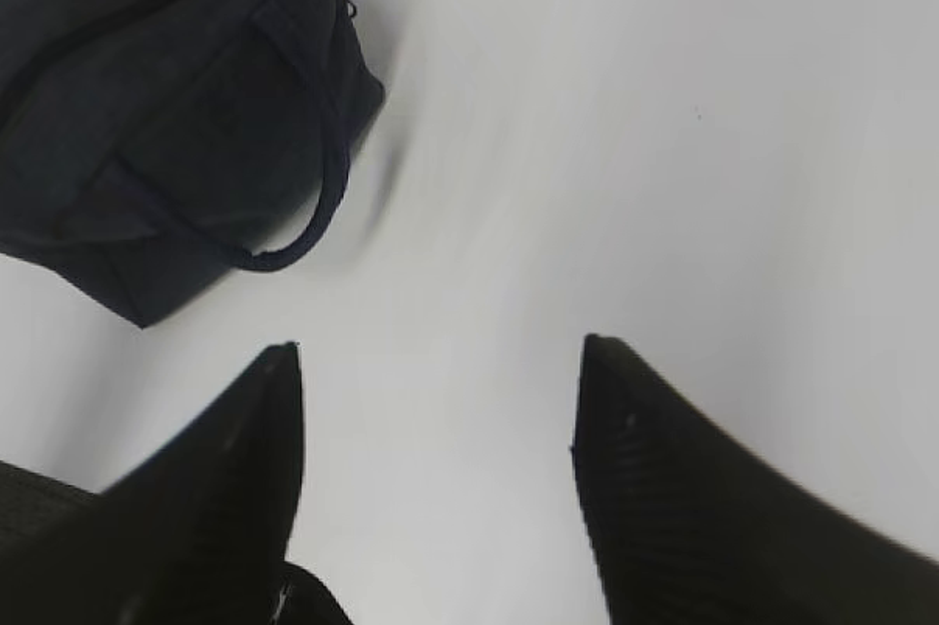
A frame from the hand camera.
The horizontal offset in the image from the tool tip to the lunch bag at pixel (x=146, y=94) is 13.4 centimetres to the left.
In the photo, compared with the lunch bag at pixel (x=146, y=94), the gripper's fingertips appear lower.
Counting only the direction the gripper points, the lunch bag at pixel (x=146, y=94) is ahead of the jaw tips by 26.5 centimetres.
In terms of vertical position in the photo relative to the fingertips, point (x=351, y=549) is further down.
